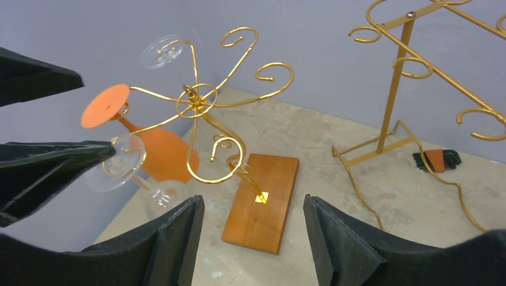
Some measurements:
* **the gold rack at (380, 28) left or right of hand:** right
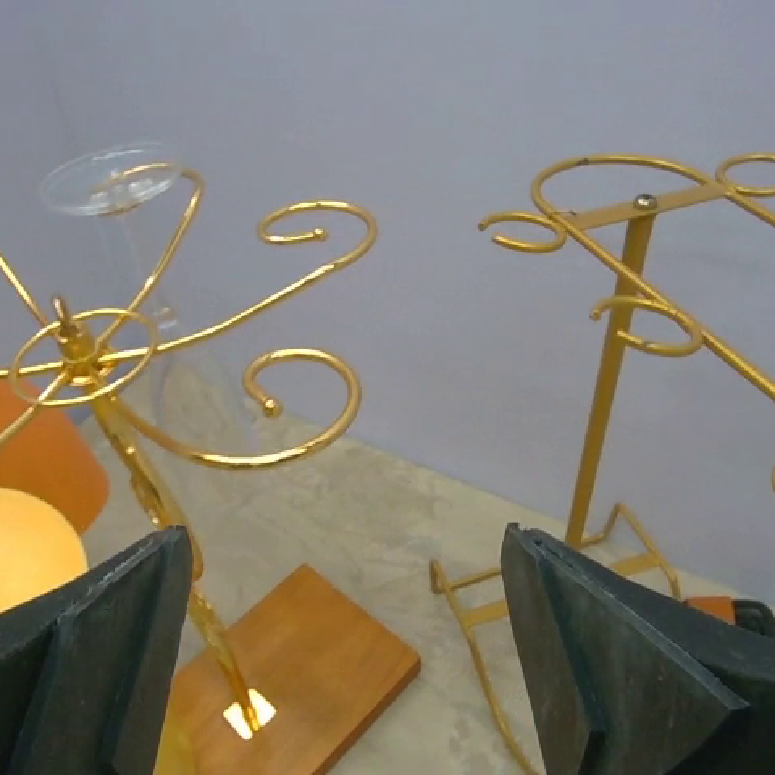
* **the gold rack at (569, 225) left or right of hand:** right
